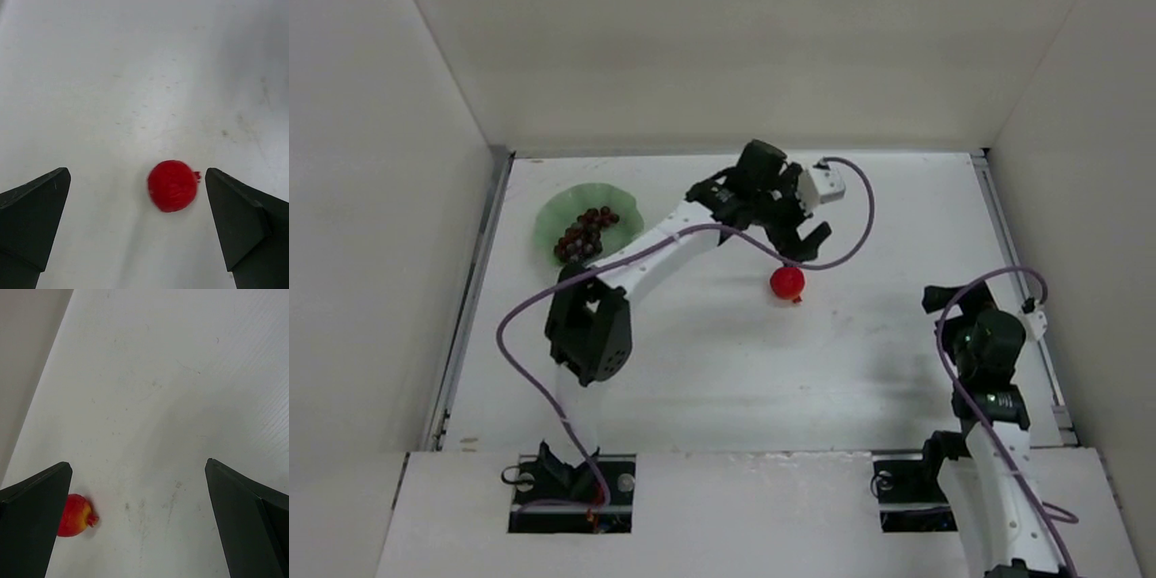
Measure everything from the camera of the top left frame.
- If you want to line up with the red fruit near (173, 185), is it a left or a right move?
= right
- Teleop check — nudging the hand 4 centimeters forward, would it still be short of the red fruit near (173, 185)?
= Yes
